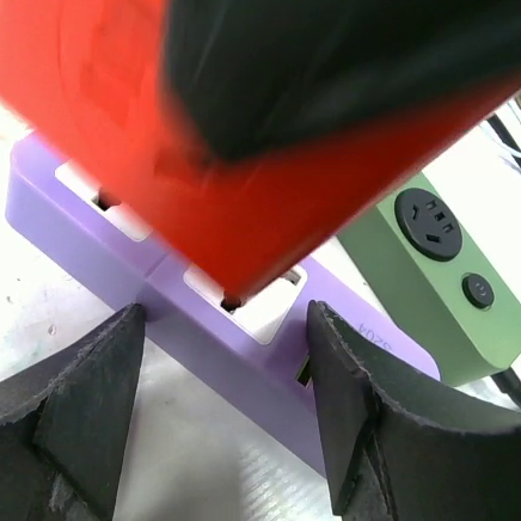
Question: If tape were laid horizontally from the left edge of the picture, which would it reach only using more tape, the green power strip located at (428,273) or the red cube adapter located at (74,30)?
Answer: the green power strip

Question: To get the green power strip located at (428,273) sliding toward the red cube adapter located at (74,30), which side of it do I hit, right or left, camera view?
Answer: right

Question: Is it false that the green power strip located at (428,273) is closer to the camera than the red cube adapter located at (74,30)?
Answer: yes

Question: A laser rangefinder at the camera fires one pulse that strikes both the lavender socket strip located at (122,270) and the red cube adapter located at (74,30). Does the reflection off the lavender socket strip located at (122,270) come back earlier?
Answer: no

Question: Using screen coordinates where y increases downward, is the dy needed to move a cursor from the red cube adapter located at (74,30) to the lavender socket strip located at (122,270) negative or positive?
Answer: positive

